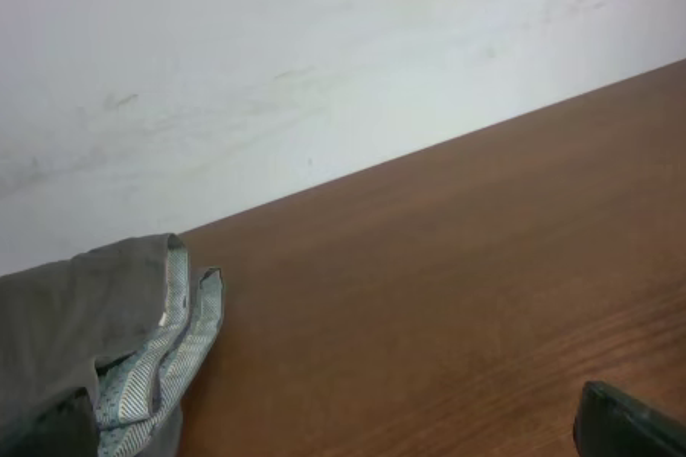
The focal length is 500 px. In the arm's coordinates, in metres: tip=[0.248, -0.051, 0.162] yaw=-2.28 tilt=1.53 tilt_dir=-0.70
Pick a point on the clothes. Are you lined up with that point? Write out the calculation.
Clothes: pixel (51, 340)
Where the gripper would land if lowered straight down: below the image
Offset right in the image ~ -0.263 m
Offset up in the image ~ 0.231 m
Image right, in the arm's axes = (cos(yaw), sin(yaw)) = (cos(-2.28), sin(-2.28)) = (-0.651, -0.759)
Image up, in the arm's axes = (-sin(yaw), cos(yaw)) = (0.759, -0.651)
Move = offset right * image right + offset up * image up = -0.263 * (-0.651, -0.759) + 0.231 * (0.759, -0.651) = (0.347, 0.049) m
Target = tip + move = (0.248, -0.051) + (0.347, 0.049) = (0.595, -0.002) m
Length of the move = sqrt(0.347**2 + 0.049**2) = 0.350 m
Lined up (within 0.02 m)? 0.350 >= 0.02, so no
